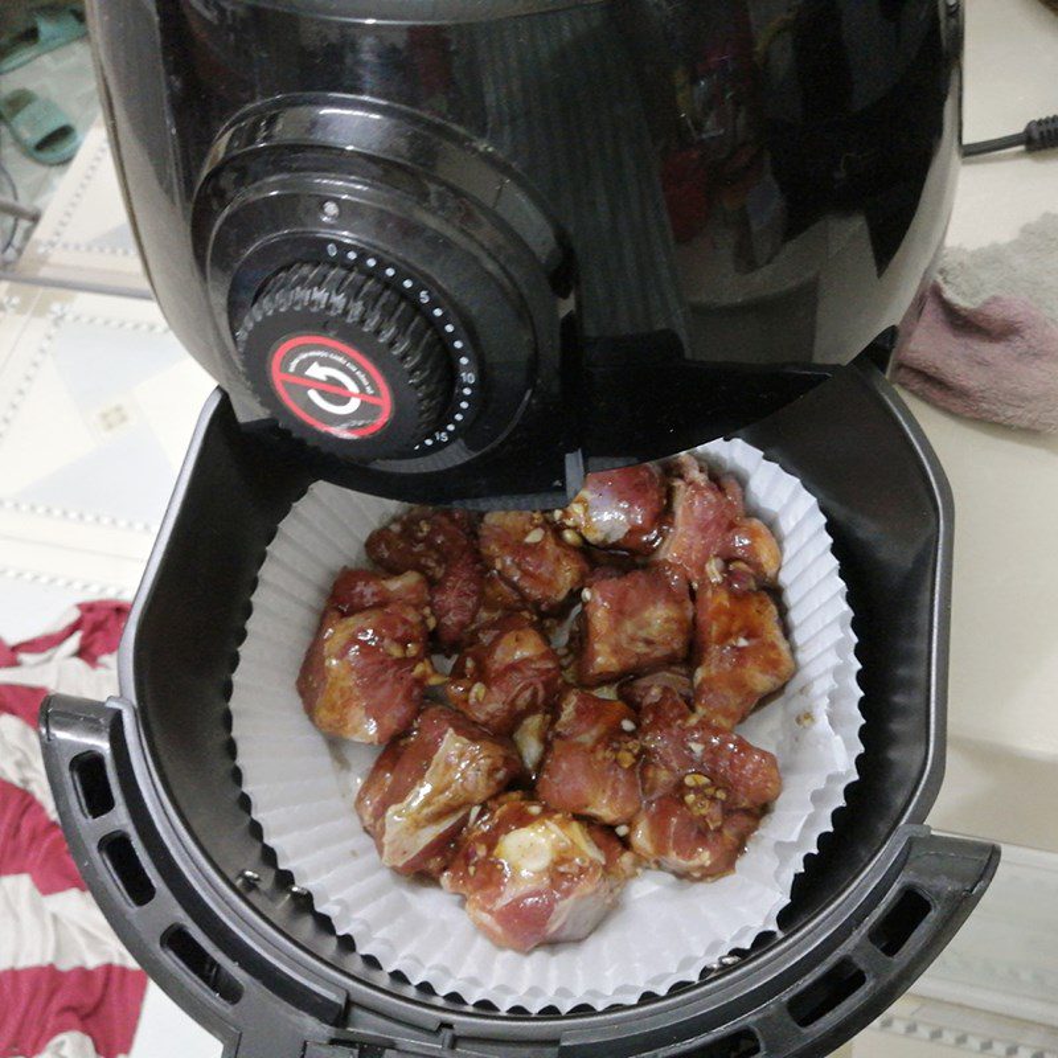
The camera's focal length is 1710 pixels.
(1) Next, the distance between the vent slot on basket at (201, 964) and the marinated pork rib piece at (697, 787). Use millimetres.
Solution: The direct distance between the vent slot on basket at (201, 964) and the marinated pork rib piece at (697, 787) works out to 162 millimetres.
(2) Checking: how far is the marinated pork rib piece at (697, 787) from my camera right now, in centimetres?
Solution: The marinated pork rib piece at (697, 787) sits 53.5 centimetres from the camera.
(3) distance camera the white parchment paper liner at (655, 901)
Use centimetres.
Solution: From the lens, the white parchment paper liner at (655, 901) is about 53.5 centimetres away.
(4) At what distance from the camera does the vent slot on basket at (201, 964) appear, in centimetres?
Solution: Seen from the camera, the vent slot on basket at (201, 964) lies at a depth of 47.2 centimetres.
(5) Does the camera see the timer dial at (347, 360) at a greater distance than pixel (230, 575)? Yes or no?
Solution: no
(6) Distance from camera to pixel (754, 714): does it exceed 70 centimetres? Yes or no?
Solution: no
